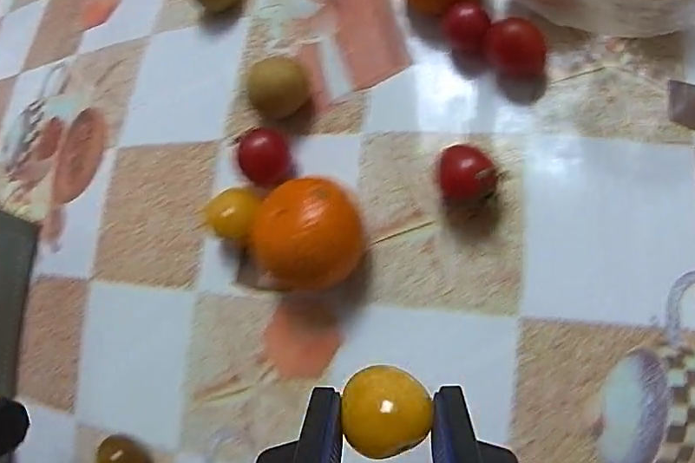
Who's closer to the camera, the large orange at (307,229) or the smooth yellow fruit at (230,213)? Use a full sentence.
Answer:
When the large orange at (307,229) and the smooth yellow fruit at (230,213) are compared by distance to the camera, the closer is the large orange.
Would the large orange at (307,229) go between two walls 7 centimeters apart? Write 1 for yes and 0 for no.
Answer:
1
